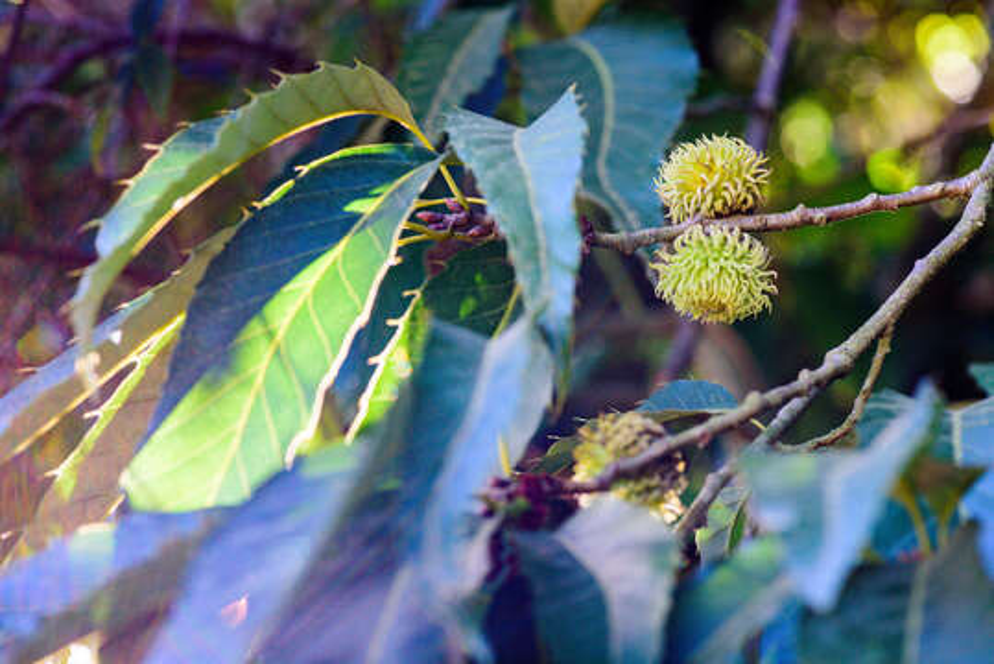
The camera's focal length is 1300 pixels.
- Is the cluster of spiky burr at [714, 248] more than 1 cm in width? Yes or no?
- Yes.
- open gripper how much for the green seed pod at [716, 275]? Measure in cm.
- A grasp on the green seed pod at [716, 275] requires a jaw opening of about 2.7 cm.
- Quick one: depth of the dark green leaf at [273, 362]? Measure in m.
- The z-distance from the camera to the dark green leaf at [273, 362] is 0.243 m.
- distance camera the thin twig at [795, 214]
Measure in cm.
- Seen from the camera, the thin twig at [795, 214] lies at a depth of 26.5 cm.
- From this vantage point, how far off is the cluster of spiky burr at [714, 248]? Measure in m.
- The z-distance from the camera to the cluster of spiky burr at [714, 248] is 0.276 m.
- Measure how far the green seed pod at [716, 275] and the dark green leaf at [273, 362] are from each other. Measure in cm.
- distance from the green seed pod at [716, 275] to the dark green leaf at [273, 362] is roughly 9.5 cm
